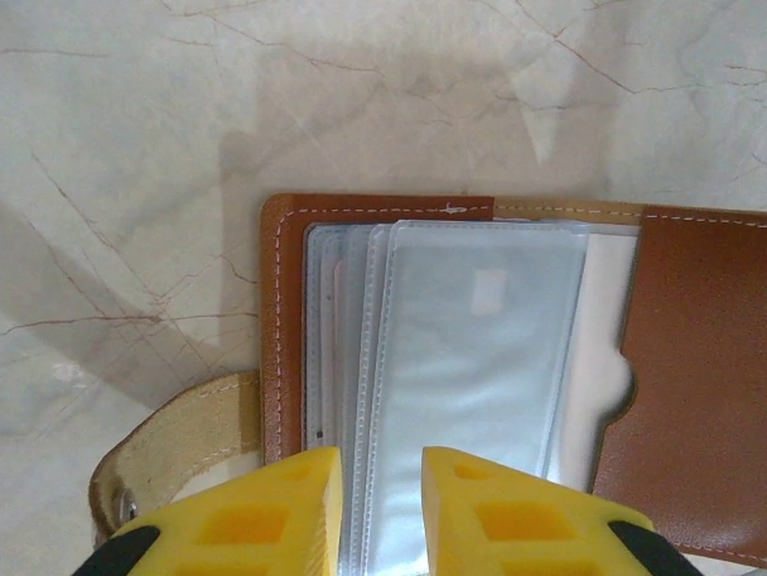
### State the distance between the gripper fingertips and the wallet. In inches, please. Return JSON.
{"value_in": 4.1}

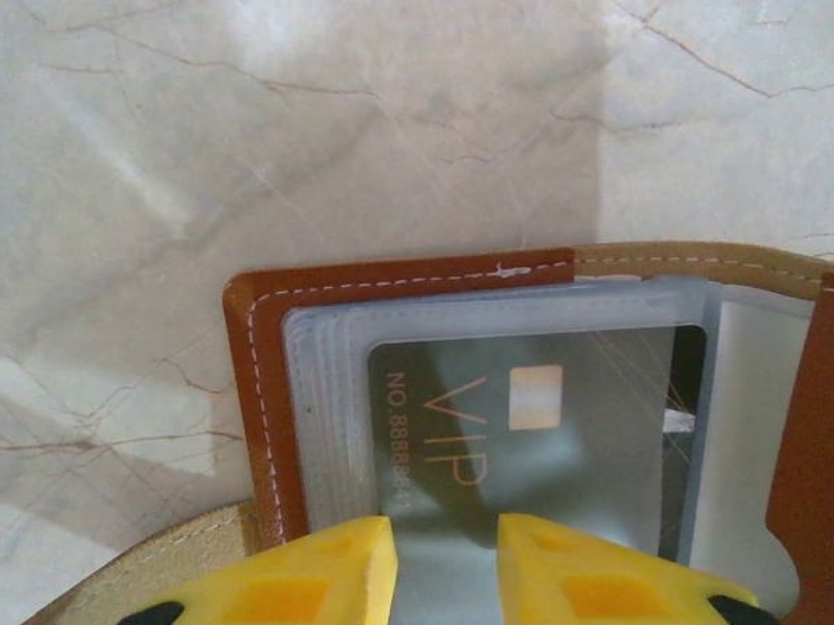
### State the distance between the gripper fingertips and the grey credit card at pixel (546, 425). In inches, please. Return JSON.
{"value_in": 1.1}

